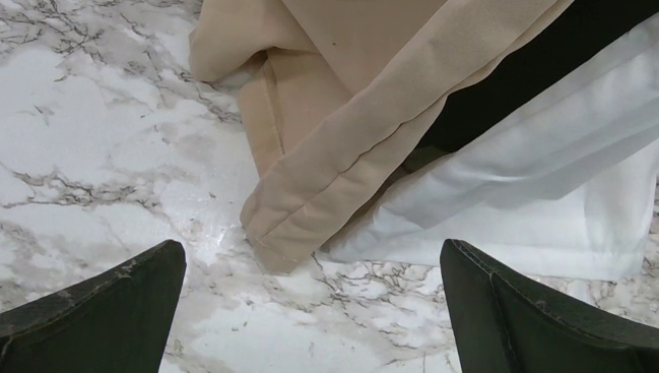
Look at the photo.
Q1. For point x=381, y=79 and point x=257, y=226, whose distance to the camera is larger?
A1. point x=257, y=226

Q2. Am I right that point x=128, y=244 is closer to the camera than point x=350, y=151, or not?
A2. no

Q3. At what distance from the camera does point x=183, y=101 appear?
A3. around 33.7cm

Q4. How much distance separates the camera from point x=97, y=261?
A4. around 30.3cm

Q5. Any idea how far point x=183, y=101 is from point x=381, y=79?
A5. around 22.8cm

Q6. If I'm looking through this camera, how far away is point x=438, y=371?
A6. around 31.2cm

